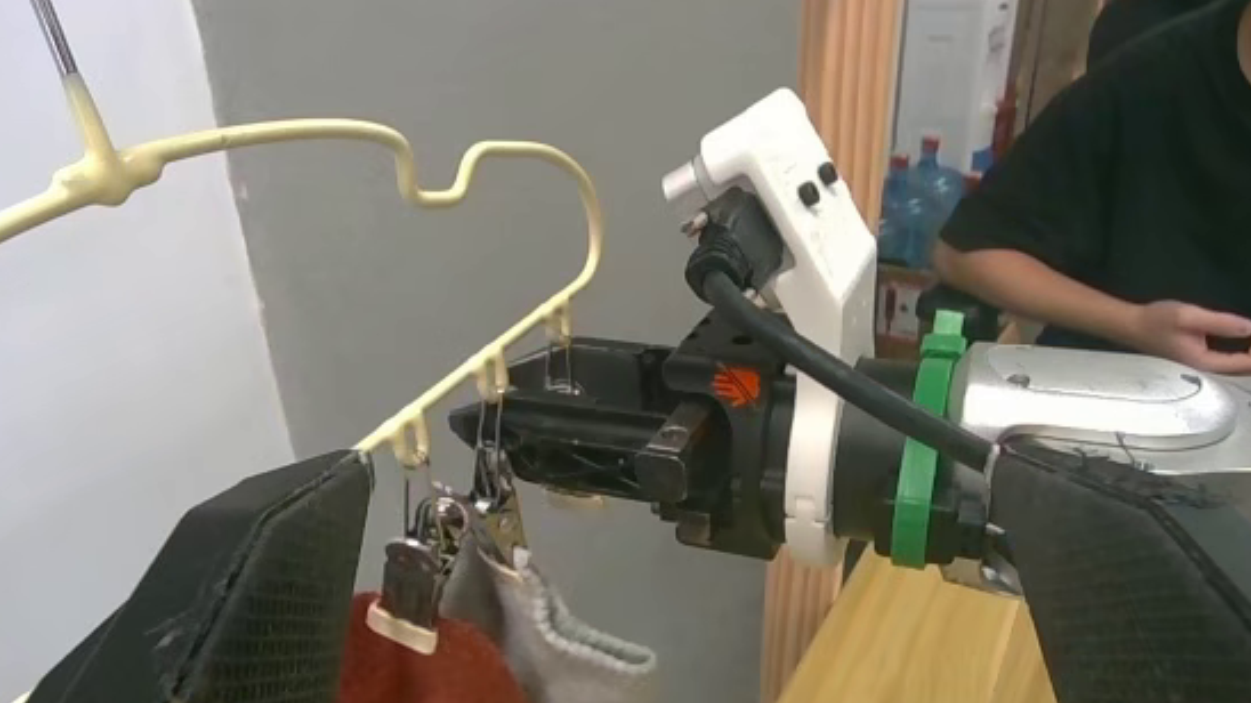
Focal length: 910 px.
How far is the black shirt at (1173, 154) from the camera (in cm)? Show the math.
True span ≈ 29.6 cm
Edge pixels: (1136, 302), (1210, 8)
Span in pixels = √((1210 - 1136)² + (302 - 8)²) = 303 px
Distance from the camera = focal length · true span / span in pixels = 910 · 29.6 / 303 = 88.9 cm
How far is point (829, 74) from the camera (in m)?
0.457
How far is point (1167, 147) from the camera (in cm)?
90.9
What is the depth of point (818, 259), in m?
0.213
